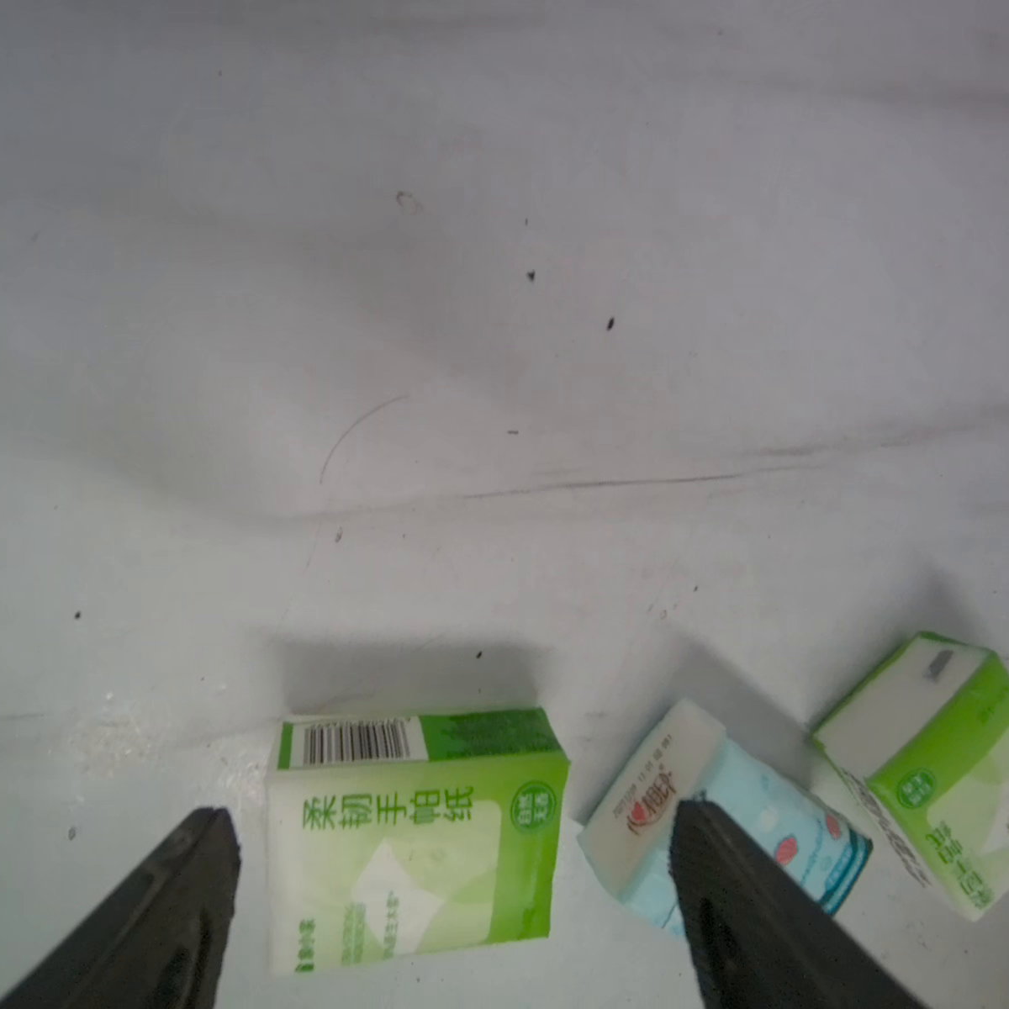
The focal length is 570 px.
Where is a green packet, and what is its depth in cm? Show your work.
Pixel: (413, 807)
Opposite edges: (268, 846), (558, 834)
Size in pixels = sqrt((558 - 268)^2 + (846 - 834)^2) = 290 px
Real size ≈ 7.1 cm
Distance from the camera = focal length * real size / size in pixels = 570 * 7.1 / 290 = 14.0 cm
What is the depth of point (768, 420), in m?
0.162
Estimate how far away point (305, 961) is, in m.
0.136
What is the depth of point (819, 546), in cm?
17.5
